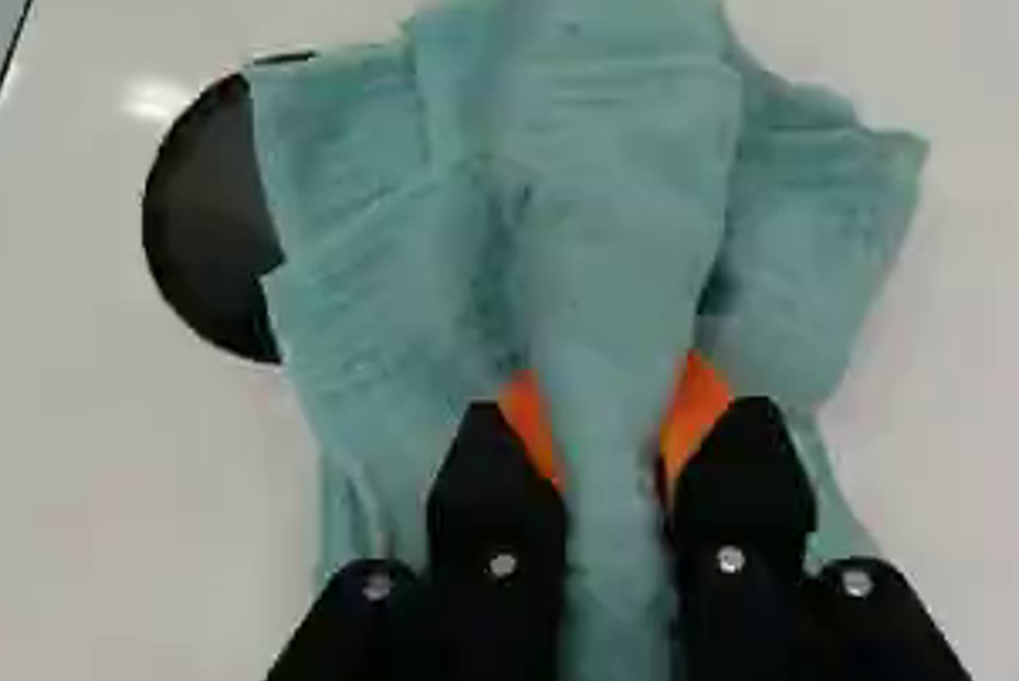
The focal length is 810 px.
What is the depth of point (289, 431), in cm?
21.3
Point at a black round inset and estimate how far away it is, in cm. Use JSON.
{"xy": [214, 249], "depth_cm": 22.1}
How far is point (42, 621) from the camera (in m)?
0.203
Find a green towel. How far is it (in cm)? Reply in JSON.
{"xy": [621, 232], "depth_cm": 14.4}
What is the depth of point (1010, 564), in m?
0.206
